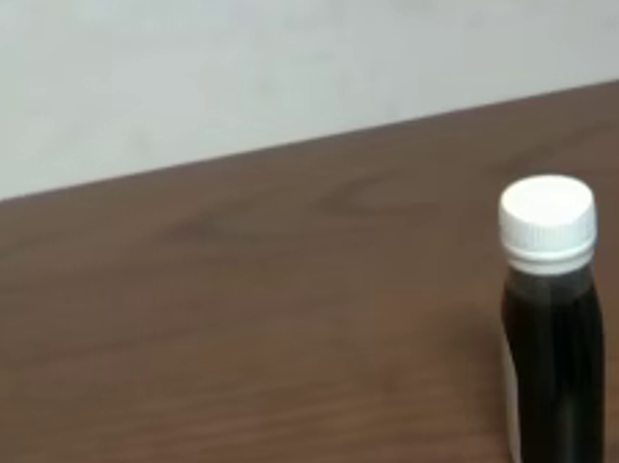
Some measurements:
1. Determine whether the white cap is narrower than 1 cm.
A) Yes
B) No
B
